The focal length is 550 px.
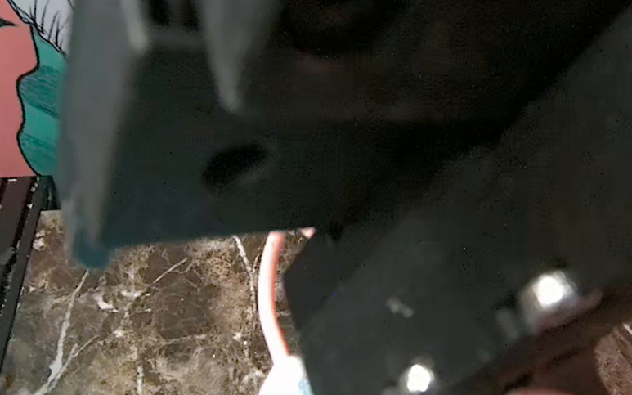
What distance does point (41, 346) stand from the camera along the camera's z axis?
49.7 centimetres

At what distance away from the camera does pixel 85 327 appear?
0.511 metres

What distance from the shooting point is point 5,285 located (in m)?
0.546

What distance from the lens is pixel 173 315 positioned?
1.717ft

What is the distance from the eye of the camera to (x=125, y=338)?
0.504 metres

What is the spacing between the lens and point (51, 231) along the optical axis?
598 millimetres

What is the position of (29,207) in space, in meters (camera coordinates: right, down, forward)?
(-0.304, 0.011, 0.622)

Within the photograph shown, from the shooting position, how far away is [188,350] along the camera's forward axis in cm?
49.6

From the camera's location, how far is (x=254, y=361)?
0.489 meters

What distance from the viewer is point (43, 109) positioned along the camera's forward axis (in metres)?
0.609
